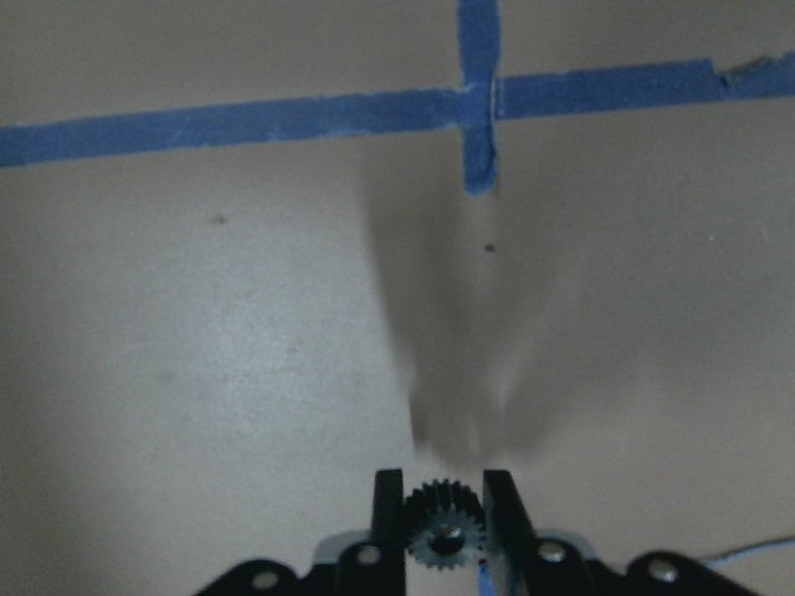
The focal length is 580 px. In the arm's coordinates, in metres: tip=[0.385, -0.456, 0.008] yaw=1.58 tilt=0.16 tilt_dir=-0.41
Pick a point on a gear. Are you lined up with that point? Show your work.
Gear: pixel (442, 509)
Where the gripper would land: (442, 505)
Error right in the picture ~ 0.000 m
Error up in the picture ~ 0.009 m
Picture right, in the arm's axes = (cos(yaw), sin(yaw)) = (cos(1.58), sin(1.58)) = (-0.009, 1.000)
Picture up, in the arm's axes = (-sin(yaw), cos(yaw)) = (-1.000, -0.009)
Move = error right * picture right + error up * picture up = 0.000 * (-0.009, 1.000) + 0.009 * (-1.000, -0.009) = (-0.009, 0.000) m
Goal = tip + move = (0.385, -0.456) + (-0.009, 0.000) = (0.376, -0.456) m
Distance to move = sqrt((-0.009)**2 + 0.000**2) = 0.009 m
Lined up (within 0.02 m)? 0.009 < 0.02, so yes
